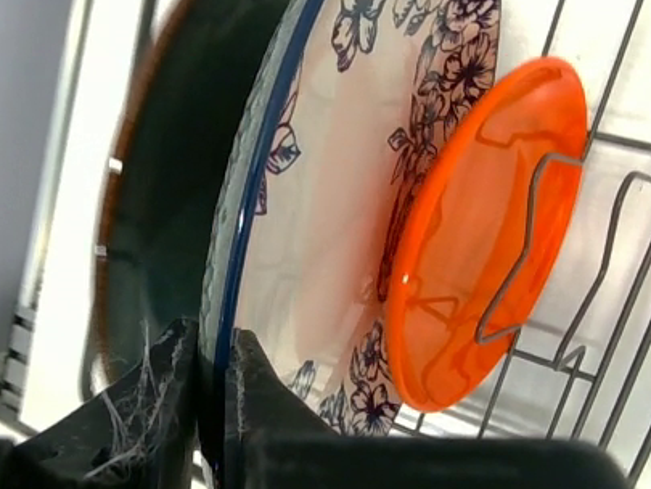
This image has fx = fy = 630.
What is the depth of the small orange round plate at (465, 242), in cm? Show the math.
Actual span: about 14.0 cm
Edge pixels: (414, 406), (553, 58)
Span in the image = sqrt((553 - 414)^2 + (406 - 58)^2) = 375 px
Depth = focal length * actual span / span in the image = 630 * 14.0 / 375 = 23.5 cm
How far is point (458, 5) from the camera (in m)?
0.19
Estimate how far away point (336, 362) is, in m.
0.20
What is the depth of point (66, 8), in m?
0.45
